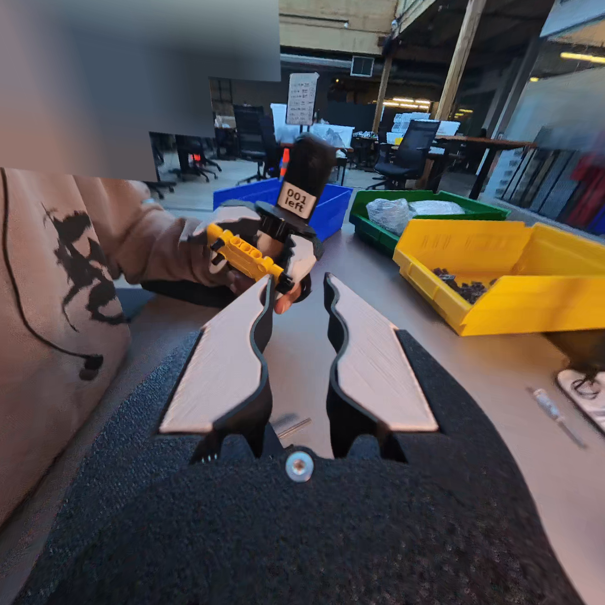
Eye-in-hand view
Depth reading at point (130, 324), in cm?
32.4
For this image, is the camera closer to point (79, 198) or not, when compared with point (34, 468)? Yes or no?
No.
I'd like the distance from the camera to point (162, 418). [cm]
6.4
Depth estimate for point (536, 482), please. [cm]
20.9
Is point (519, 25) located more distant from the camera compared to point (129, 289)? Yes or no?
Yes.
